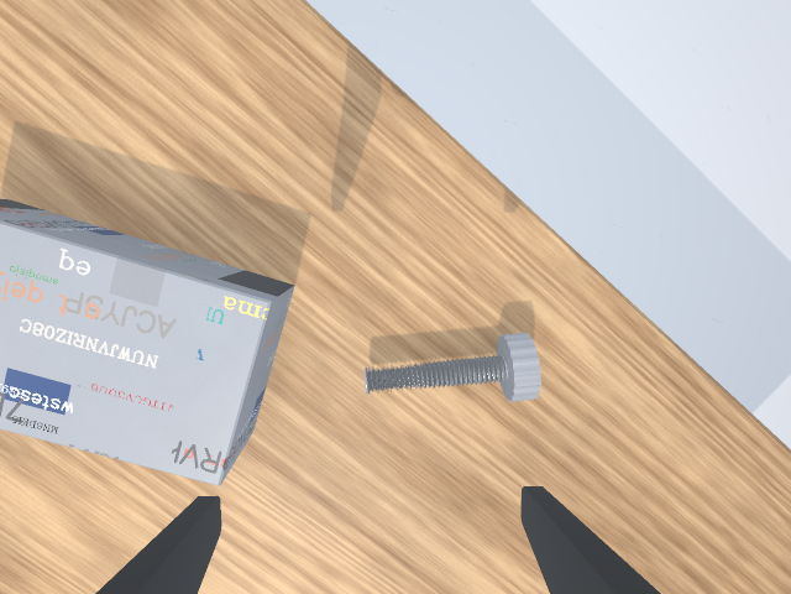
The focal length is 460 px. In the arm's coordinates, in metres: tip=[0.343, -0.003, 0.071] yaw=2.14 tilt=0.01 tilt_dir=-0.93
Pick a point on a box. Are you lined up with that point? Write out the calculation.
Box: pixel (131, 344)
Spot straight below the gripper: (375, 378)
Offset right in the image: about -0.083 m
Offset up in the image: about 0.022 m
Image right, in the arm's axes = (cos(yaw), sin(yaw)) = (cos(2.14), sin(2.14)) = (-0.539, 0.842)
Image up, in the arm's axes = (-sin(yaw), cos(yaw)) = (-0.842, -0.539)
Move = offset right * image right + offset up * image up = -0.083 * (-0.539, 0.842) + 0.022 * (-0.842, -0.539) = (0.026, -0.082) m
Goal = tip + move = (0.343, -0.003) + (0.026, -0.082) = (0.369, -0.085) m
Distance to move = sqrt(0.026^2 + (-0.082)^2) = 0.086 m
Lined up (within 0.02 m)? 0.086 >= 0.02, so no
